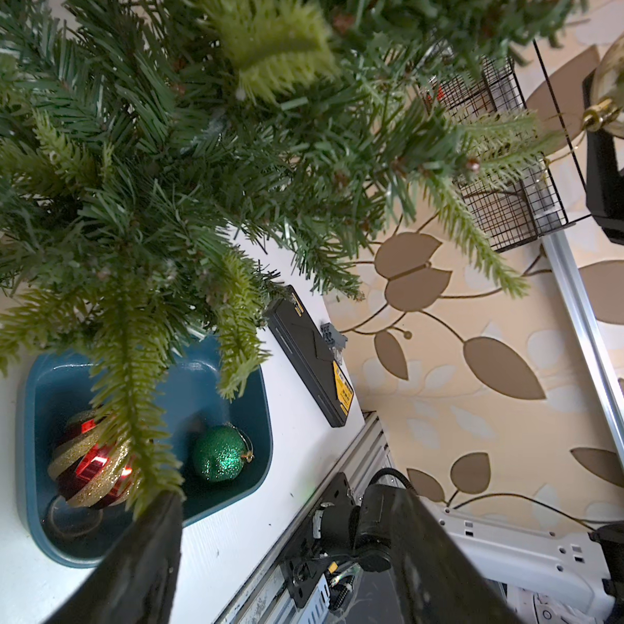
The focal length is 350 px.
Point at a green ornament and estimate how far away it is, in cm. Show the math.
Location: (221, 451)
Opposite edges: (201, 435), (239, 472)
Apparent size = √((239 - 201)² + (472 - 435)²) = 53 px
Actual size ≈ 5.5 cm
Distance = focal length × actual size / apparent size = 350 × 5.5 / 53 = 36.3 cm
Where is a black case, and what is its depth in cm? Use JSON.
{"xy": [297, 334], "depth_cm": 58.9}
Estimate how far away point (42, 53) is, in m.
0.153
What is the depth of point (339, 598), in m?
0.504
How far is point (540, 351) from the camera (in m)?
0.610
